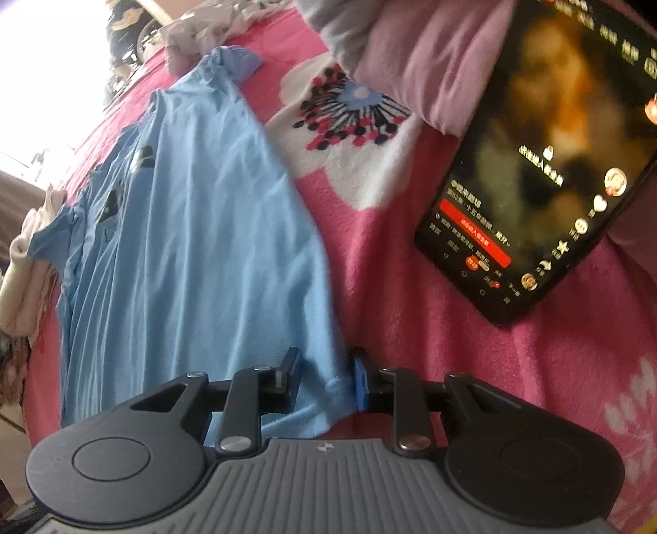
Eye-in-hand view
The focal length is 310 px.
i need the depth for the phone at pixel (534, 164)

Looks like 3.9 in.

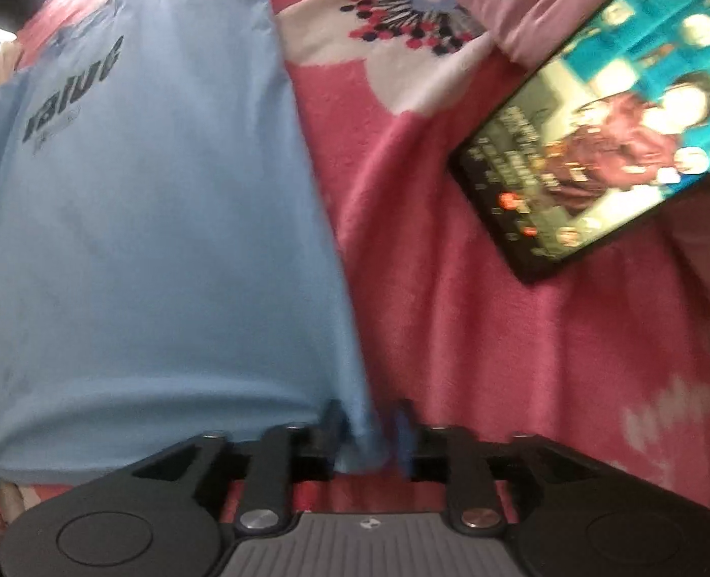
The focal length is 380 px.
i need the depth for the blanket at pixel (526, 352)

Looks like 6.8 in.

